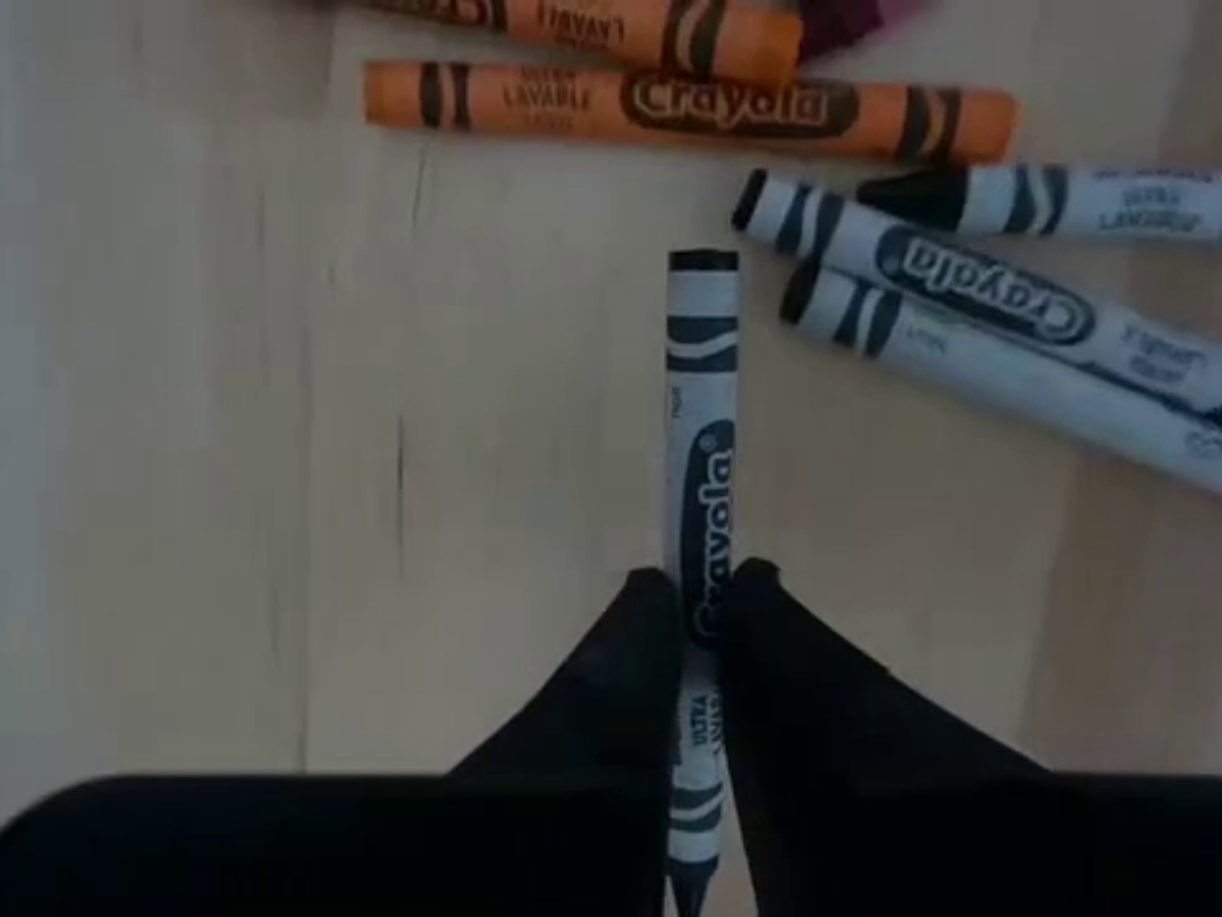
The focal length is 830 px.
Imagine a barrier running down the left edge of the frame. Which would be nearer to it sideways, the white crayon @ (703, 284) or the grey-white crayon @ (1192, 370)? the white crayon
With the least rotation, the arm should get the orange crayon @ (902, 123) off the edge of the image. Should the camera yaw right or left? left
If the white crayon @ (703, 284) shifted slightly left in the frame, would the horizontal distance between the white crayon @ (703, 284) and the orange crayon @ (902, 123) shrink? no
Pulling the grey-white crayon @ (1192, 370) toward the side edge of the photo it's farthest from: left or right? left
